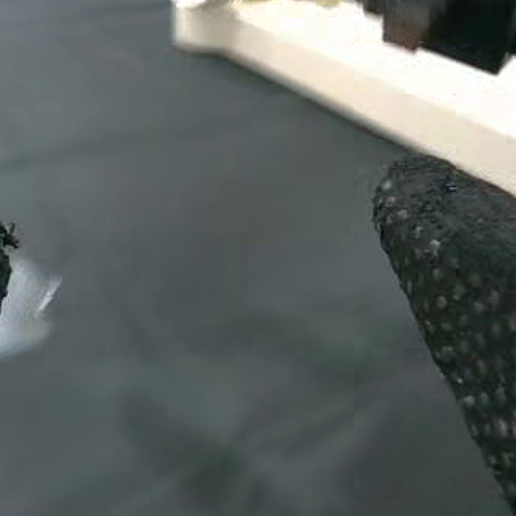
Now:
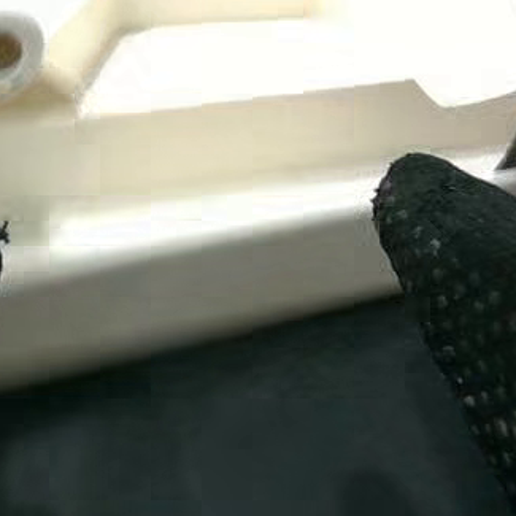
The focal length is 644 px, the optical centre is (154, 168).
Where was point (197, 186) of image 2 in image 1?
hidden
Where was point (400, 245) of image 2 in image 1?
on the gripper
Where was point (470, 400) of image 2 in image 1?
on the gripper
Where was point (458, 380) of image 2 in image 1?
on the gripper
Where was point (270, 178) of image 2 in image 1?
hidden
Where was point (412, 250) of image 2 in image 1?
on the gripper
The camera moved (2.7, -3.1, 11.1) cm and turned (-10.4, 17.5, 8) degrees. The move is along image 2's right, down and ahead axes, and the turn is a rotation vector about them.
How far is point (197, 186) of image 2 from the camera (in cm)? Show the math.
In image 1: hidden, so can't triangulate
Estimated depth: about 20.3 cm
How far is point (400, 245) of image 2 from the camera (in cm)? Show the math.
In image 1: it moves with the camera, so can't triangulate
Estimated depth: about 9.1 cm
